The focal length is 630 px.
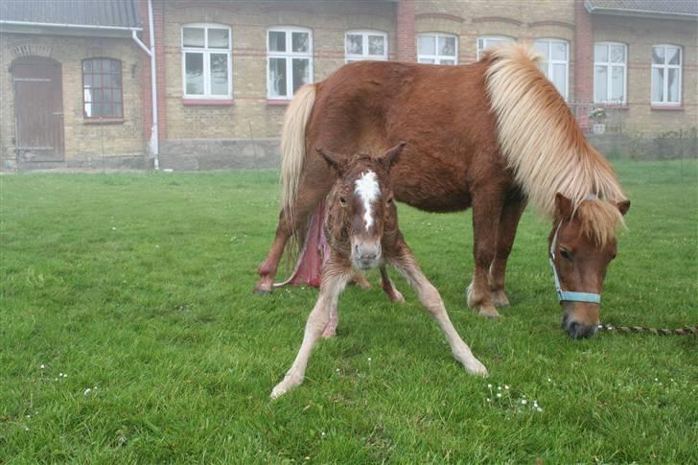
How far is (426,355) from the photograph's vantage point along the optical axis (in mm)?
3945

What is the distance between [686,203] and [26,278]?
1108cm

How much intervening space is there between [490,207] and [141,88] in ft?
59.8

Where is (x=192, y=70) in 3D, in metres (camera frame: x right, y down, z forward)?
(-5.24, -5.42, 21.11)

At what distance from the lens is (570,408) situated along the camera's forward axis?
3.12 meters

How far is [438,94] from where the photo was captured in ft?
18.0

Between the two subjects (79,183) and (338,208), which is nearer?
(338,208)

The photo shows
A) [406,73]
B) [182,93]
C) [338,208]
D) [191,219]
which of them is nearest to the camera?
[338,208]

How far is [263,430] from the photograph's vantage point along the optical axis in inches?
114

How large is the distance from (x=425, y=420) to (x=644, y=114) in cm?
2601

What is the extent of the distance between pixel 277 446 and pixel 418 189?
9.98 feet

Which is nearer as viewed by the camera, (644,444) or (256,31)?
(644,444)

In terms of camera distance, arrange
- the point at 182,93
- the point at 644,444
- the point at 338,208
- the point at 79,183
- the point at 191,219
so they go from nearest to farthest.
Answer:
the point at 644,444 < the point at 338,208 < the point at 191,219 < the point at 79,183 < the point at 182,93

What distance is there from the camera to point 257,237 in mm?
8594

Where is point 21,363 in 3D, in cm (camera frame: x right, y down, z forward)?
(-188, 76, 363)

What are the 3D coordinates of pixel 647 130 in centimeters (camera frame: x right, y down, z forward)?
(1209, -411, 2555)

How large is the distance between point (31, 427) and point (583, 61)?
82.5 feet

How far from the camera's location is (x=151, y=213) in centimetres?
1048

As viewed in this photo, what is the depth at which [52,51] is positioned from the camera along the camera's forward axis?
65.5ft

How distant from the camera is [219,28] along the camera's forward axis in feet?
69.1

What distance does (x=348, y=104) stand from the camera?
5.65 metres

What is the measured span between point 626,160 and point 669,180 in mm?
6846

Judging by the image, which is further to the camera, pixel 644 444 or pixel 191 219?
pixel 191 219
